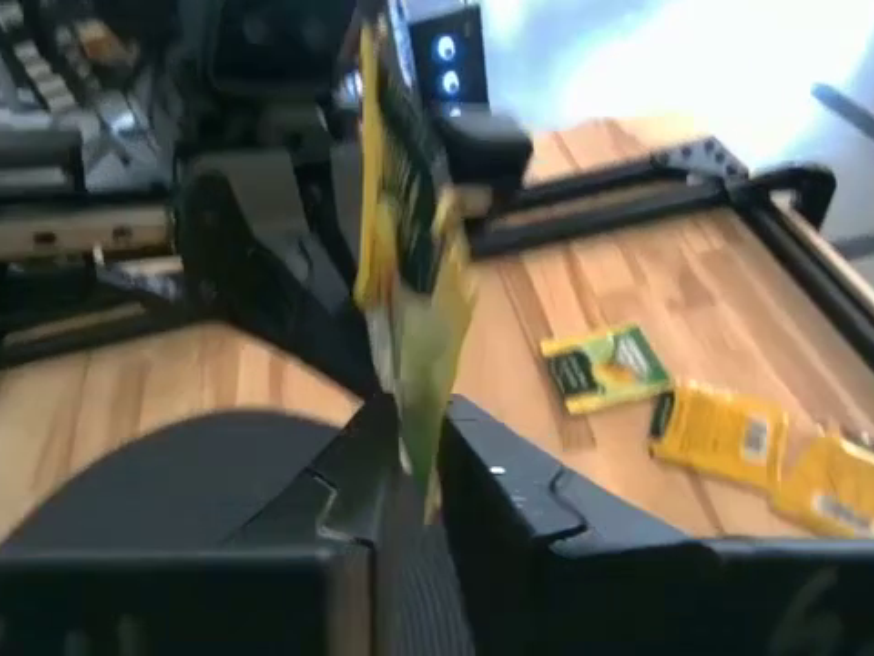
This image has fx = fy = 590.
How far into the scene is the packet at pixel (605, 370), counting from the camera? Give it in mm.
about 428 mm

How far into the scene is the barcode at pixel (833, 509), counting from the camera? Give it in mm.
about 330 mm

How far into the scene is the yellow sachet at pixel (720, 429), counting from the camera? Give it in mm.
about 377 mm

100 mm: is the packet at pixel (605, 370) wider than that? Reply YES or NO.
NO

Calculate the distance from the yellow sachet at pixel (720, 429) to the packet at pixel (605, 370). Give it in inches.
about 3.2 in

